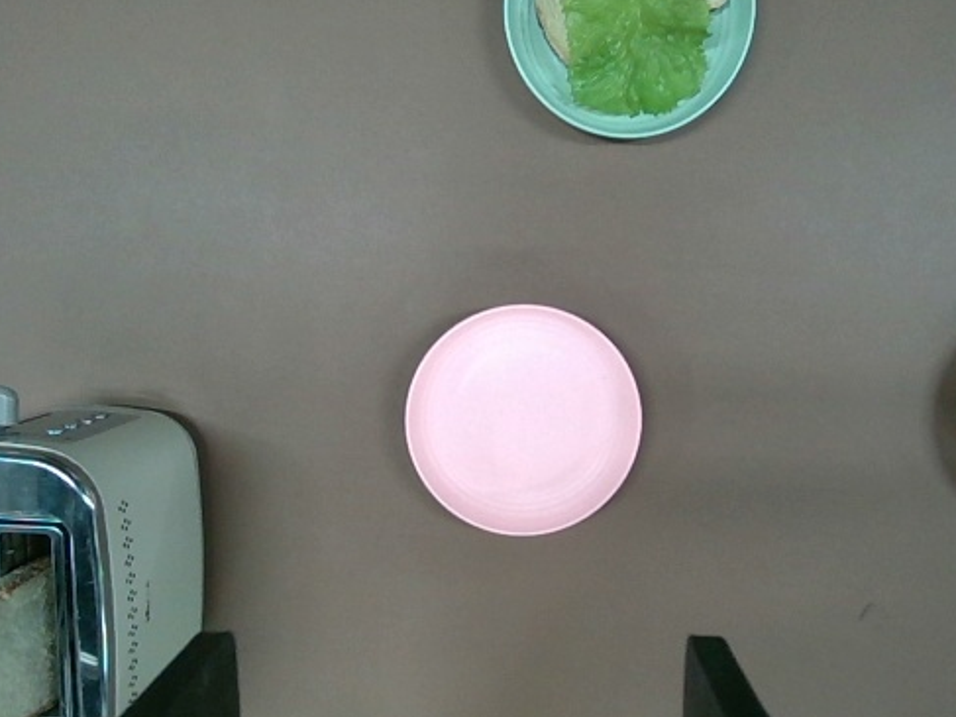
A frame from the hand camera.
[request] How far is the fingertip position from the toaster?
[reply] The toaster sits 0.429 m from the gripper's fingertips.
